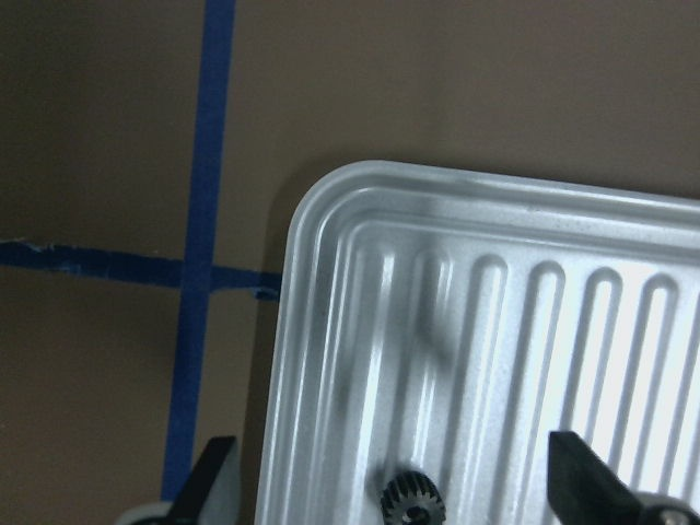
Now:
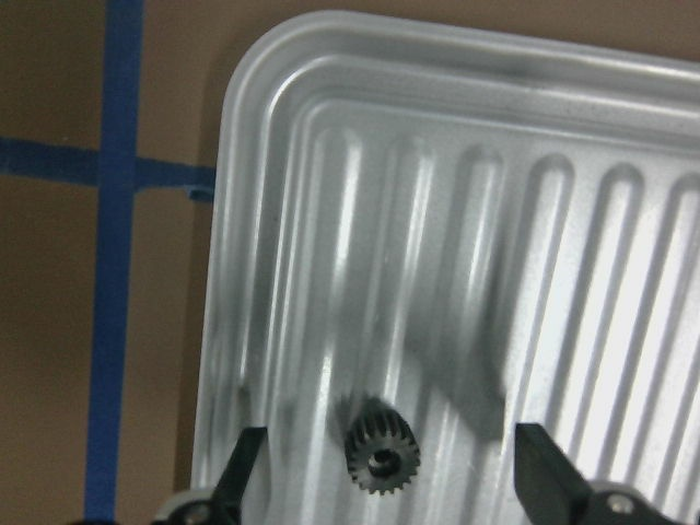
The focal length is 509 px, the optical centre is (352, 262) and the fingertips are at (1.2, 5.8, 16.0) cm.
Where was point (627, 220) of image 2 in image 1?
[609, 312]
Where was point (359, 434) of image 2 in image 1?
[394, 494]
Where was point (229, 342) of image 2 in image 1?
[286, 416]
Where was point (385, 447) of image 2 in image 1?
[416, 504]
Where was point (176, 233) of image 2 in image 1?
[243, 325]
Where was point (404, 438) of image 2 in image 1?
[432, 496]
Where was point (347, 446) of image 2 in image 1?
[383, 504]
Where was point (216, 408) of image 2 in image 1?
[273, 472]
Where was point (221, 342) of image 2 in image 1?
[280, 416]
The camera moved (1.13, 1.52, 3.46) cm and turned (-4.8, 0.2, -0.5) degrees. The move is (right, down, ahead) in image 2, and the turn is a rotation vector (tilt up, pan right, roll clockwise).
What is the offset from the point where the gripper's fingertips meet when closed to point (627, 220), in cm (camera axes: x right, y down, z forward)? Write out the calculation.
Match in image 1: (609, 312)
Lens distortion: small
With the camera's turn undone = (609, 312) rotated by (4.8, -0.2, 0.5) degrees = (605, 271)
Disparity in y = 271 - 220 = 51 px
Pixels from centre = 271 - 262 = 9 px
Depth = (focal length * move down - pixels from centre * move ahead) / disparity = (509 * 1.52 - 9 * 3.46) / 51 = (773.68 - 31.14) / 51 = 742.54 / 51 = 14.6 cm
Right of the camera = (x - centre x) * depth / focal length = (627 - 352) * 14.6 / 509 = 7.9 cm
Down from the camera = (y - centre y) * depth / focal length = (220 - 262) * 14.6 / 509 = -1.2 cm
From the fingertips = (right, down, depth) - fingertips = (7.9, -1.2, 14.6) - (1.2, 5.8, 16.0) = (6.7, -7.0, -1.4) cm
Would the fingertips close on that exact spot? no
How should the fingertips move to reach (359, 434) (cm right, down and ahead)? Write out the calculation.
Match in image 1: (394, 494)
Lens distortion: small
With the camera's turn undone = (394, 494) rotated by (4.8, -0.2, 0.5) degrees = (389, 445)
Disparity in x = 389 - 359 = 30 px
Pixels from centre = 389 - 352 = 37 px
Depth = (focal length * move right - pixels from centre * move ahead) / disparity = (509 * 1.13 - 37 * 3.46) / 30 = (575.17 - 128.02) / 30 = 447.15 / 30 = 14.9 cm
Right of the camera = (x - centre x) * depth / focal length = (359 - 352) * 14.9 / 509 = 0.2 cm
Down from the camera = (y - centre y) * depth / focal length = (434 - 262) * 14.9 / 509 = 5.0 cm
From the fingertips = (right, down, depth) - fingertips = (0.2, 5.0, 14.9) - (1.2, 5.8, 16.0) = (-1.0, -0.8, -1.1) cm
Would the fingertips close on that exact spot? yes
